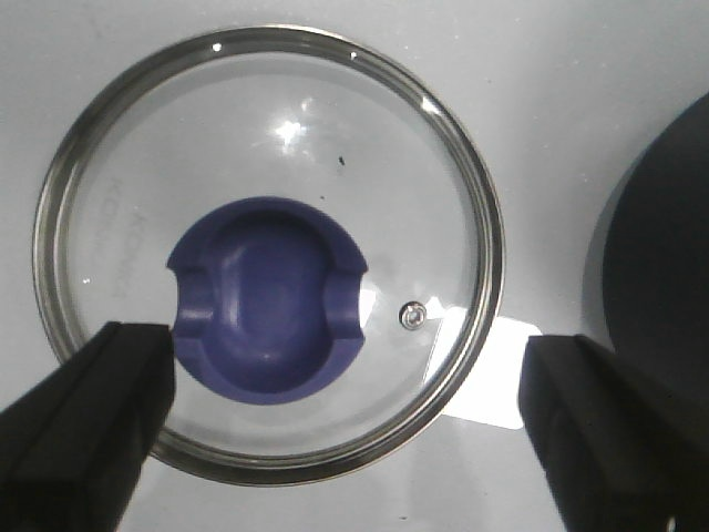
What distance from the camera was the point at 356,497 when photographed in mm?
228

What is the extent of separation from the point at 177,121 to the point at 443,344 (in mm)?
134

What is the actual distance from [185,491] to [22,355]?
3.28 inches

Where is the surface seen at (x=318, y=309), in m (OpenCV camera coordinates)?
(-0.011, 0.021, 0.166)

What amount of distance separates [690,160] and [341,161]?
12.4 cm

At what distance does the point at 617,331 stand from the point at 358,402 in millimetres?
106

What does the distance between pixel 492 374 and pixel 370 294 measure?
0.062 metres

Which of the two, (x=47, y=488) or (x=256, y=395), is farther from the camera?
(x=256, y=395)

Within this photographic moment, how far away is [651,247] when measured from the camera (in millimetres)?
187

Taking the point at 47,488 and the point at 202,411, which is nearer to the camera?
the point at 47,488

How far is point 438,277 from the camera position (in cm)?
21.7

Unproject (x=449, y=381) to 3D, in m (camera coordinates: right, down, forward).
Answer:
(0.038, 0.057, 0.222)

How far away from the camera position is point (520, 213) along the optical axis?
21.6 cm

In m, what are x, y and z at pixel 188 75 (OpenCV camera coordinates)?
(-0.061, -0.060, 0.199)

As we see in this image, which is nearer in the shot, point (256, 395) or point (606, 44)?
point (256, 395)

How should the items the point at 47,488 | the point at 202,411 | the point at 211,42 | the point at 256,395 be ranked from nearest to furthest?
the point at 47,488 < the point at 256,395 < the point at 211,42 < the point at 202,411

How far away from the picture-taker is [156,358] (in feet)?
0.306

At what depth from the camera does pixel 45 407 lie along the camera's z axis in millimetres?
78

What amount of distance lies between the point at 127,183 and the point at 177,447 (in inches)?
4.12

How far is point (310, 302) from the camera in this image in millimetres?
166

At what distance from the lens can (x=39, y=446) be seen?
0.071 metres

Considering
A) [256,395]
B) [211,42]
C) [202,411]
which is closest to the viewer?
[256,395]

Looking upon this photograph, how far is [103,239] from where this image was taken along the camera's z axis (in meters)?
0.205
